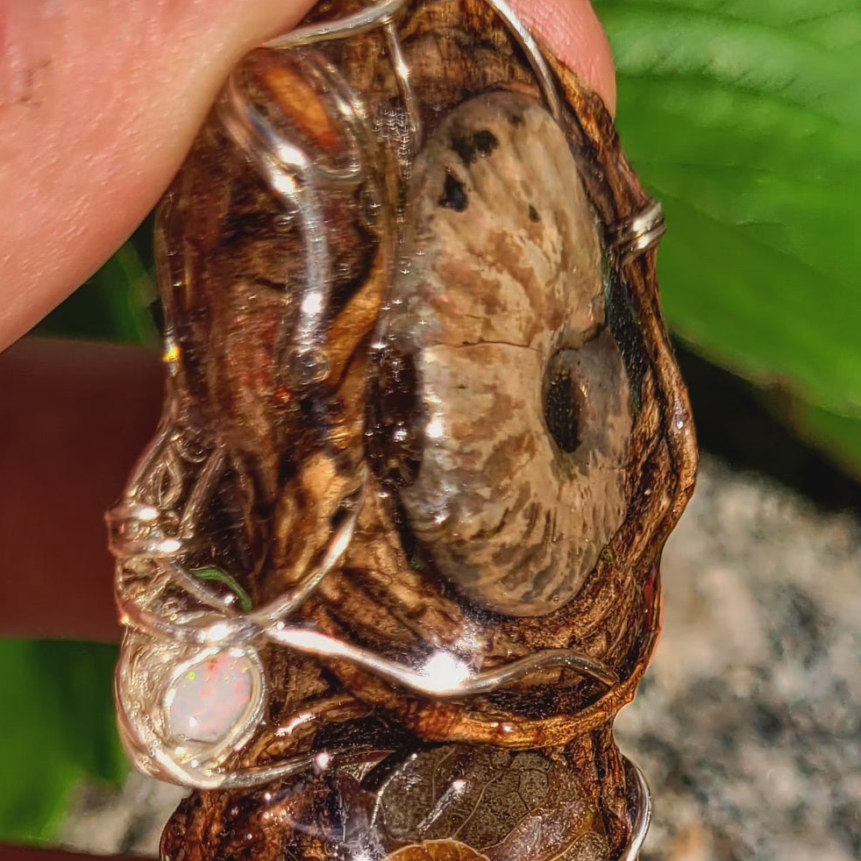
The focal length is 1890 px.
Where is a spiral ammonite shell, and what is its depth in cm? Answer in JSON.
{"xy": [510, 362], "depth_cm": 11.2}
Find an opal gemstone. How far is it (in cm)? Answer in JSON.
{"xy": [212, 698], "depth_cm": 11.2}
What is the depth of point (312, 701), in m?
0.114
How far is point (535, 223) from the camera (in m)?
0.113
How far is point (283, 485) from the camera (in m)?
0.109
